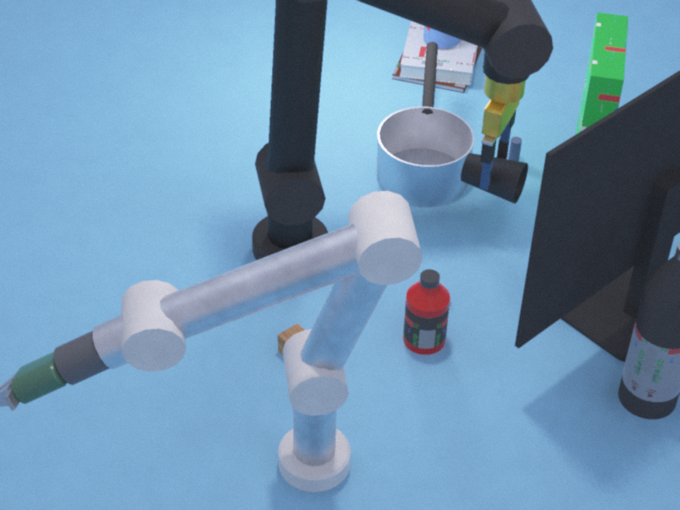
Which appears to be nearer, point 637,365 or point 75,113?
point 637,365

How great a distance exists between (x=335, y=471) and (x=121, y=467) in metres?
0.309

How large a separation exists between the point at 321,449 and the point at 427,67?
2.886ft

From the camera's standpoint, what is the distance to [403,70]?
2.539 meters

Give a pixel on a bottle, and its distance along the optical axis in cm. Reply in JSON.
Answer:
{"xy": [426, 314], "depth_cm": 196.7}

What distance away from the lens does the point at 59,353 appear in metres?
1.641

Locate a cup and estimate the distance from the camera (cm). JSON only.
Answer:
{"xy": [502, 176], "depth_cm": 213.4}

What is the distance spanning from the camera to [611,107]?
7.012 feet

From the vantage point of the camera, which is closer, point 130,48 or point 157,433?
point 157,433

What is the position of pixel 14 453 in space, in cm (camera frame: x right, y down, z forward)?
(-47.0, 28.6, 187.3)

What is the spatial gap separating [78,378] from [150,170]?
765 mm

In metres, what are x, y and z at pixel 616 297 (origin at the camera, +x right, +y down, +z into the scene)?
(0.450, 0.070, 2.114)

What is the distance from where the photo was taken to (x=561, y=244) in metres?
1.806

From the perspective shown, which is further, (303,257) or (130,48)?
(130,48)

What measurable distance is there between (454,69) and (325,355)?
101.0 cm

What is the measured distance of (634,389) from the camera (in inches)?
75.49

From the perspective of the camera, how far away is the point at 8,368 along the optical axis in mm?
1992

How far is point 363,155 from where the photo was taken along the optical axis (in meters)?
2.386

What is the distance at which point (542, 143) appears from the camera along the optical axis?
2422mm
